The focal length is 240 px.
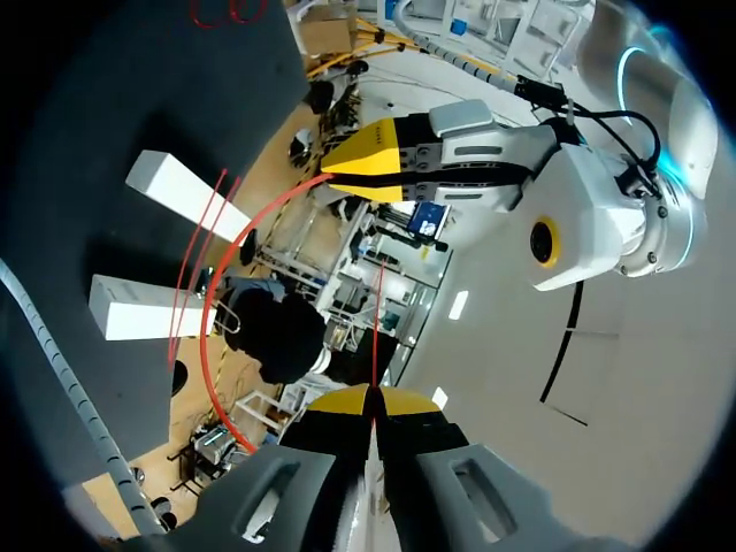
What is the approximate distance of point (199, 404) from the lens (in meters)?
1.66

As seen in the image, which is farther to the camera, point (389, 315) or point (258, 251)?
point (389, 315)

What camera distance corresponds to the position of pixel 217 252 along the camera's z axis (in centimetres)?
148.2

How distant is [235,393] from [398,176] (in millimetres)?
3143

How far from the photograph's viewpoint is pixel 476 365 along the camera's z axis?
2.84m

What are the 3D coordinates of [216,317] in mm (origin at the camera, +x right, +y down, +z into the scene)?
(-922, 214, 1193)

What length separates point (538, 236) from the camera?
112mm

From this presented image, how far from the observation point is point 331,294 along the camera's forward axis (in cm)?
210.8

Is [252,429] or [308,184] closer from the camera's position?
[308,184]

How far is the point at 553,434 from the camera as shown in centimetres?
105.9

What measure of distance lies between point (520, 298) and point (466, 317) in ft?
5.26

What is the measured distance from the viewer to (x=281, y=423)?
3.72 metres

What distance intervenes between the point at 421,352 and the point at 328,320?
421.5cm

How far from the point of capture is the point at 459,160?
0.366 ft

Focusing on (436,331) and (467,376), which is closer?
(467,376)

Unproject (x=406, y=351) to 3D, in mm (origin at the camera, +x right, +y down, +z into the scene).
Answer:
(848, 1851, 6208)

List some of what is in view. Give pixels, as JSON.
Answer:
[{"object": "strap", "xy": [376, 323]}]

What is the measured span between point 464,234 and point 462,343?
102.19 inches
